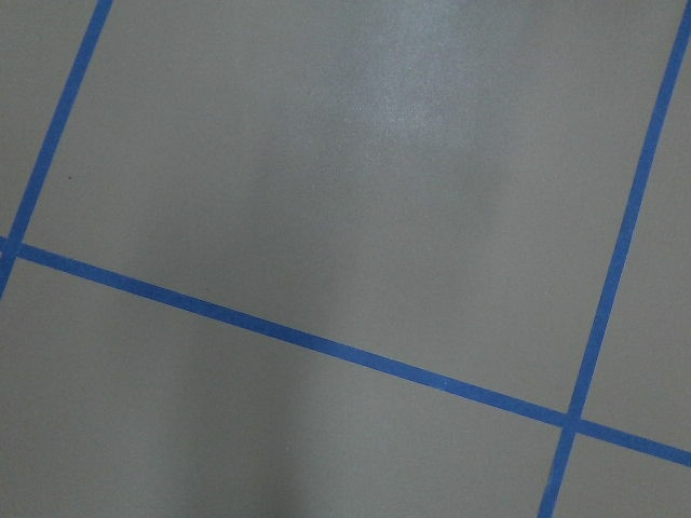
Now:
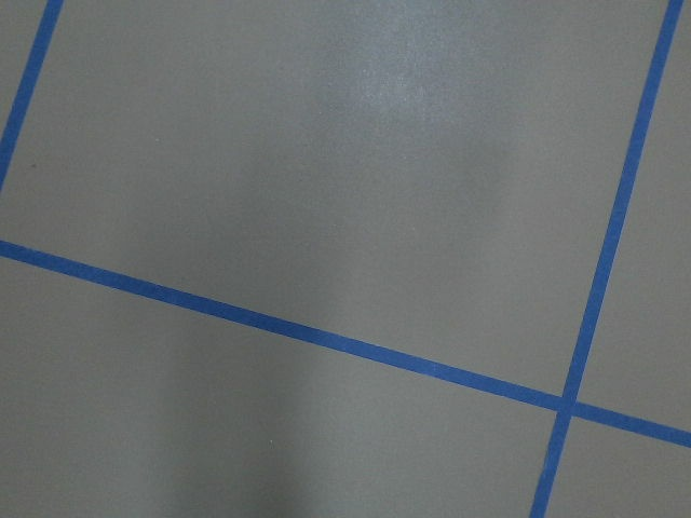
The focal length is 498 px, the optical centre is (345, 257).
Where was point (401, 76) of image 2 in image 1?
[420, 103]
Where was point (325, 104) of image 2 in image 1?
[348, 127]
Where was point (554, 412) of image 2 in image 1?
[559, 429]
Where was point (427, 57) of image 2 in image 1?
[445, 86]
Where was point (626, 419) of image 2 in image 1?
[628, 437]
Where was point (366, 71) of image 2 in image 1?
[387, 98]
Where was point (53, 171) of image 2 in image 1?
[87, 183]
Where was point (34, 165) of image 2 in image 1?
[69, 177]
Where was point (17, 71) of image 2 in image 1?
[57, 88]
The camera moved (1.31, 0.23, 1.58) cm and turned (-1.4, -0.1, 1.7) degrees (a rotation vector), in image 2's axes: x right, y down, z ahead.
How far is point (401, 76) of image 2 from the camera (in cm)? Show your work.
Match in image 1: (420, 103)
Lens distortion: small
Without the rotation = (420, 103) rotated by (1.4, 0.1, -1.7) degrees = (417, 87)
Disparity in x = 417 - 401 = 16 px
Pixels from centre = 417 - 345 = 72 px
Depth = (focal length · move right - pixels from centre · move ahead) / disparity = (498 · 1.31 - 72 · 1.58) / 16 = (652.38 - 113.76) / 16 = 538.62 / 16 = 33.7 cm
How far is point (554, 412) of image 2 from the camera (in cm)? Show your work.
Match in image 1: (559, 429)
Lens distortion: small
Without the rotation = (559, 429) rotated by (1.4, 0.1, -1.7) degrees = (563, 409)
Disparity in x = 563 - 554 = 9 px, too small to triangulate
Depth by eye ≈ 33.6 cm
